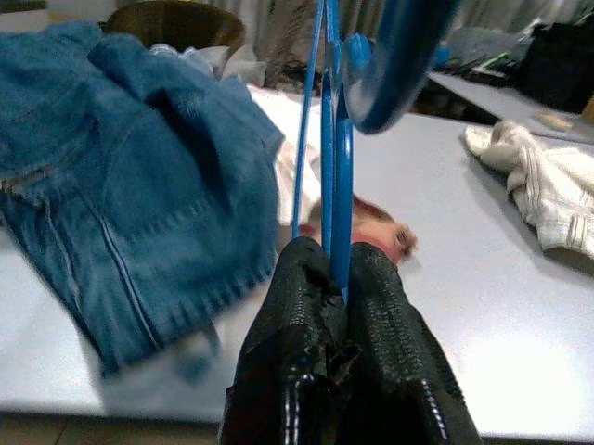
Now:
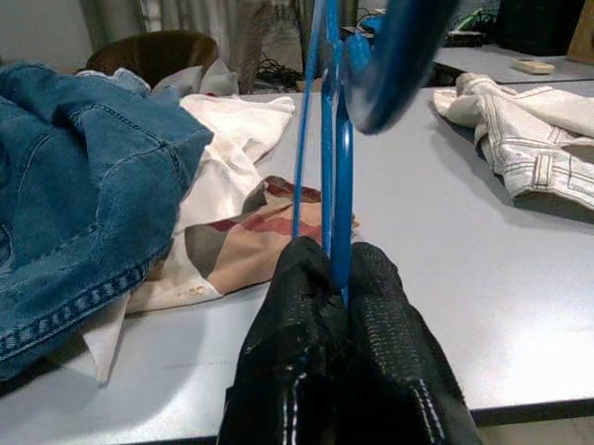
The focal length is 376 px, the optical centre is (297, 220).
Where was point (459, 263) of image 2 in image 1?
[503, 303]
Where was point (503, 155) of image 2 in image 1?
[541, 209]
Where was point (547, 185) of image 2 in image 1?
[581, 246]
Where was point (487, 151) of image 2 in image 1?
[521, 201]
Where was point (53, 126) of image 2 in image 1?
[147, 105]
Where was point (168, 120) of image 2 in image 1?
[253, 116]
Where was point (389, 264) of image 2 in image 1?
on the gripper
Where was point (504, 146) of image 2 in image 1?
[543, 201]
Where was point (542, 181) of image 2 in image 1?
[577, 241]
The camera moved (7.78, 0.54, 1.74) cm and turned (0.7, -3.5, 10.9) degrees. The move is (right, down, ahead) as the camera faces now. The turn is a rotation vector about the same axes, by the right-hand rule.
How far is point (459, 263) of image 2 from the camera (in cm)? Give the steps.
Match in image 1: (503, 303)
Lens distortion: small
Corrected for the turn = (503, 303) rotated by (-0.7, 3.5, -10.9) degrees = (547, 267)
Disparity in x = 547 - 459 = 88 px
Pixels from centre = 547 - 297 = 250 px
Depth = (focal length * move right - pixels from centre * move ahead) / disparity = (376 * 7.78 - 250 * 1.74) / 88 = (2925.28 - 435) / 88 = 2490.28 / 88 = 28.3 cm
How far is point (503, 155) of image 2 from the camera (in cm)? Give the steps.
Match in image 1: (541, 209)
Lens distortion: small
Corrected for the turn = (541, 209) rotated by (-0.7, 3.5, -10.9) degrees = (568, 163)
Disparity in x = 568 - 503 = 65 px
Pixels from centre = 568 - 297 = 271 px
Depth = (focal length * move right - pixels from centre * move ahead) / disparity = (376 * 7.78 - 271 * 1.74) / 65 = (2925.28 - 471.54) / 65 = 2453.74 / 65 = 37.7 cm
